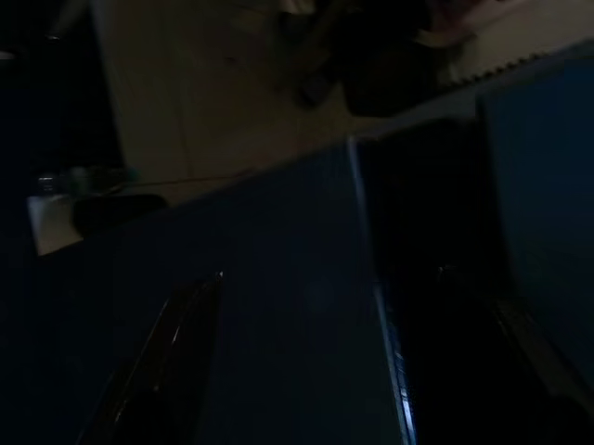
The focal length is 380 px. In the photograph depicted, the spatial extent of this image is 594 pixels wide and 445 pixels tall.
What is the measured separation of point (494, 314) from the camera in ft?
0.26

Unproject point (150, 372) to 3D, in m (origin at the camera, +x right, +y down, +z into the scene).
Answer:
(-0.027, 0.028, 0.069)

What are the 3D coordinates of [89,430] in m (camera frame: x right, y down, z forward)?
(-0.045, 0.046, 0.081)

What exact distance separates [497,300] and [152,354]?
0.241 feet

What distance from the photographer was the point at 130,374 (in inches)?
2.72

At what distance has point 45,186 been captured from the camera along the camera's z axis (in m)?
0.73

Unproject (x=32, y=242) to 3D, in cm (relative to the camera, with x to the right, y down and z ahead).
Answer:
(-50.2, 4.5, 70.5)

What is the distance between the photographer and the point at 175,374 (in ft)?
0.24

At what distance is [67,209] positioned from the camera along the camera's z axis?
756mm

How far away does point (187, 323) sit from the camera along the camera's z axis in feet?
0.27

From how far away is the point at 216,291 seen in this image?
106mm

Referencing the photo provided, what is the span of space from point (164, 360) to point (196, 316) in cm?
1.7

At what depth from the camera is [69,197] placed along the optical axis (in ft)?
2.49

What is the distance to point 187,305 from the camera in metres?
0.09

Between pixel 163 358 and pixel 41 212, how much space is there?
81.1 cm
